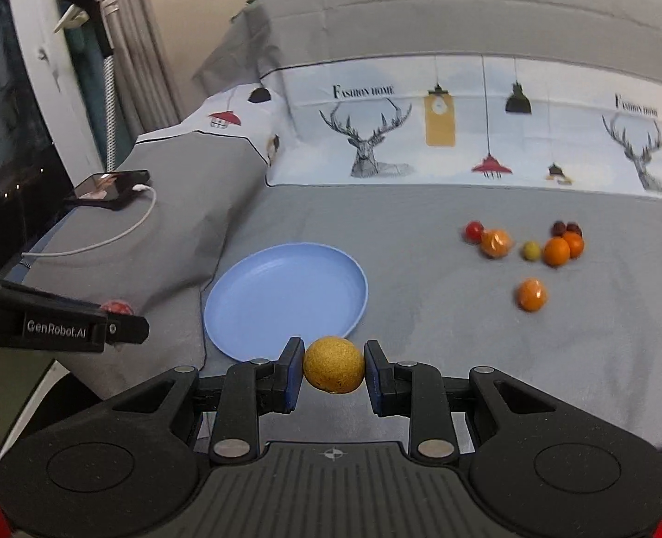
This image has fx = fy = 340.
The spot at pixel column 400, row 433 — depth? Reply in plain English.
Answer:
In this image, the depth of the spot at pixel column 400, row 433 is roughly 28.3 cm.
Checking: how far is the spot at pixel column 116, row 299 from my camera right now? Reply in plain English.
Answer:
The distance between the lens and the spot at pixel column 116, row 299 is 33.1 cm.
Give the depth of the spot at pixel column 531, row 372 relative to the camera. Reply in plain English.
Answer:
Looking through the camera, the spot at pixel column 531, row 372 is about 29.5 cm away.
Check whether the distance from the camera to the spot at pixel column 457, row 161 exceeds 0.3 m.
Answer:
yes
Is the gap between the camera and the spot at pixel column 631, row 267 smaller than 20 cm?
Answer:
no
